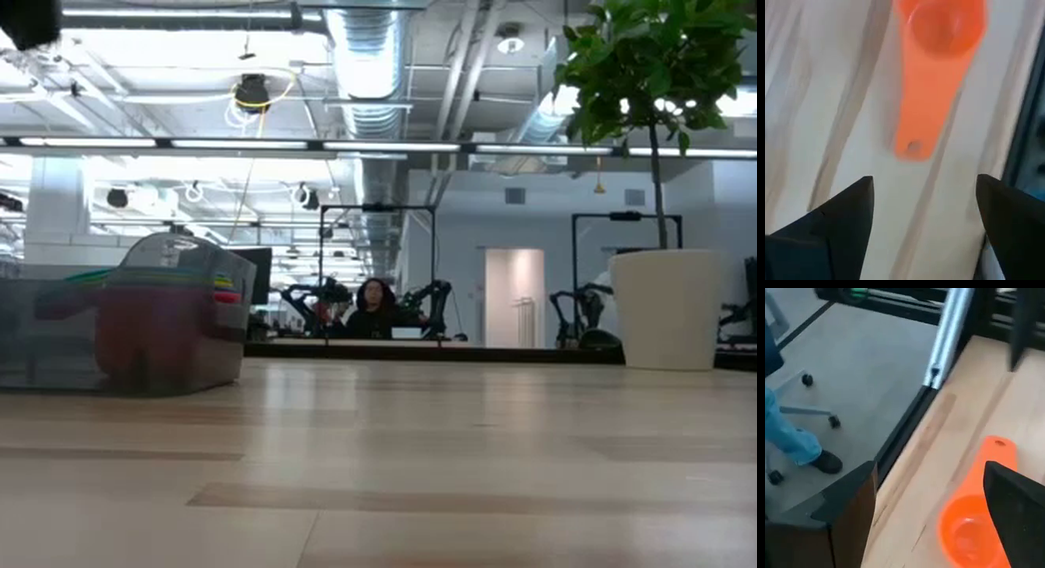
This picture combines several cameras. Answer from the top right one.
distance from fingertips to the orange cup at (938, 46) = 4.3 in
